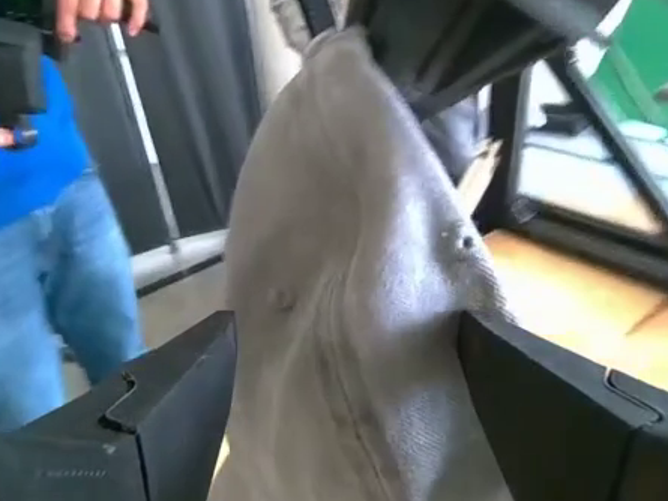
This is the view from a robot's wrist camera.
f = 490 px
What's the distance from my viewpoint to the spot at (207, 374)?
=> about 81 mm
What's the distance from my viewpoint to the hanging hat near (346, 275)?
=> about 116 mm
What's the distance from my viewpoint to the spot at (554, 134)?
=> about 553 mm
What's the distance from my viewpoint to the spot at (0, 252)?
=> about 646 mm
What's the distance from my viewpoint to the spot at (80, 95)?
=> about 1864 mm
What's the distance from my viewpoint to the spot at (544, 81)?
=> about 501 mm
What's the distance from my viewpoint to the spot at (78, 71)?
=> about 1828 mm
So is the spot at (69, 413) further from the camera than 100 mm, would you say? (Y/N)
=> N
